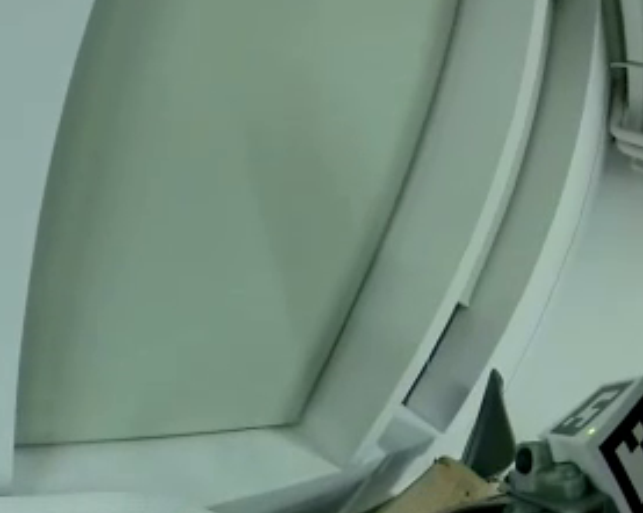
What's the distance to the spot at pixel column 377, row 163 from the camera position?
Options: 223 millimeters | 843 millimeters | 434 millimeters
843 millimeters

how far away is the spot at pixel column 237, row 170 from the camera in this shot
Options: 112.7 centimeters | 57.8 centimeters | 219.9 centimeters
57.8 centimeters

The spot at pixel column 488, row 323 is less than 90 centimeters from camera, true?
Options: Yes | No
No

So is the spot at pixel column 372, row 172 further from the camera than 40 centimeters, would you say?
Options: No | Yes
Yes

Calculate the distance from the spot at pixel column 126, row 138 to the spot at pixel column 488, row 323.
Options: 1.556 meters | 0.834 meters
1.556 meters

